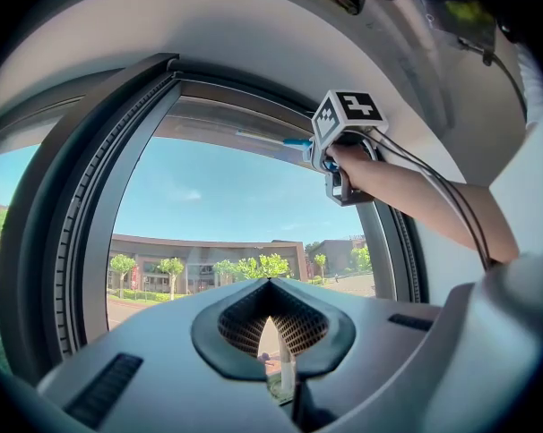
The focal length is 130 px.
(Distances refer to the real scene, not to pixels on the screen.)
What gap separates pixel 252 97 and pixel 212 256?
1.583ft

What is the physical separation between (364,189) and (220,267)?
1.199 ft

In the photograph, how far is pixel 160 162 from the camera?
0.317 meters

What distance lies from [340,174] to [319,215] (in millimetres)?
317

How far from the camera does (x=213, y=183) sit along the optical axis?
1.244 feet

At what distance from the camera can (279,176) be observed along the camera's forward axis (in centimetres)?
47.8

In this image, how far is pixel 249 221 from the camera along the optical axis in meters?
0.397

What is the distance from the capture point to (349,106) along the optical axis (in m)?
0.129

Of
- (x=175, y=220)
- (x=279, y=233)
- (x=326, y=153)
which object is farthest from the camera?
(x=279, y=233)

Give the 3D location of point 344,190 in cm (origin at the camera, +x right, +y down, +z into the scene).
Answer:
(11.9, -4.3, 20.4)

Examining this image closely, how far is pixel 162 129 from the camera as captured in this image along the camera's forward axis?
32.5cm

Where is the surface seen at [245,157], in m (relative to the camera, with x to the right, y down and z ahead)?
(-0.091, -0.208, 0.440)

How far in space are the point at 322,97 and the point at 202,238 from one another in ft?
2.155

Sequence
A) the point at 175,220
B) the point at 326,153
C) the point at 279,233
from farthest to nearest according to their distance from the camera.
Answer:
the point at 279,233 → the point at 175,220 → the point at 326,153

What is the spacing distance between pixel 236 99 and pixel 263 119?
0.128 m

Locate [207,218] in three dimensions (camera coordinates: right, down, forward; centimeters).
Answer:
(-17.7, 0.7, 35.0)

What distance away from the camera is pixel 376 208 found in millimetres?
480

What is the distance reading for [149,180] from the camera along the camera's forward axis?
0.966 feet

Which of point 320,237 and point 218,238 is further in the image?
point 320,237

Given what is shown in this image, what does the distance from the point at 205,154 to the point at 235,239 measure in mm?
289

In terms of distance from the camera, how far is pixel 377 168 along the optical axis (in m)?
0.155

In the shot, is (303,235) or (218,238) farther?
(303,235)
